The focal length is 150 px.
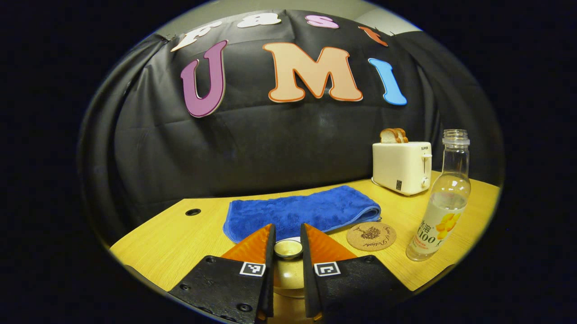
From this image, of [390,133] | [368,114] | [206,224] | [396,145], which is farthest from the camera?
[368,114]

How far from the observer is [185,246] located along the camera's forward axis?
0.587ft

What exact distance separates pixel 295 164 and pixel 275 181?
0.09m

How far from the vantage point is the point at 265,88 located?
1.297ft

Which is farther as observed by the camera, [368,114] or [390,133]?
[368,114]

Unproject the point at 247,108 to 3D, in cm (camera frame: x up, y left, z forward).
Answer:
(20.4, 12.8, 41.1)

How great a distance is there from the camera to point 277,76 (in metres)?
0.38

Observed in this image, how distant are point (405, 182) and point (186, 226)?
0.57 m

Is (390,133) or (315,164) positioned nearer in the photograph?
(390,133)

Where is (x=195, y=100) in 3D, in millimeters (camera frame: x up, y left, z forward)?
(256, 321, 381)

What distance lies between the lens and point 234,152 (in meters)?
0.45

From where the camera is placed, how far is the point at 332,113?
42.8 centimetres

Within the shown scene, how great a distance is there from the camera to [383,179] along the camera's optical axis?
0.40 metres

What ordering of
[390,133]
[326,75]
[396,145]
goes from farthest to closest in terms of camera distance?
[326,75] → [390,133] → [396,145]

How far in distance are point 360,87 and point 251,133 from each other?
0.44 meters

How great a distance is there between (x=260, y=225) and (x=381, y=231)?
22.0 centimetres

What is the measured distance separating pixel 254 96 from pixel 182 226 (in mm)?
470

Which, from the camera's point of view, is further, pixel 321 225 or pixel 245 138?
pixel 245 138

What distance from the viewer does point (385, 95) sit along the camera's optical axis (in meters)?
0.42

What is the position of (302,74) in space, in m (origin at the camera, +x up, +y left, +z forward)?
(0.334, -0.047, 0.380)

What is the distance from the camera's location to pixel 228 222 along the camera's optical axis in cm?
25.6

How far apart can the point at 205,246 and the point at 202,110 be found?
1.460ft

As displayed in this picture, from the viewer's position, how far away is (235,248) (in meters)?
0.09
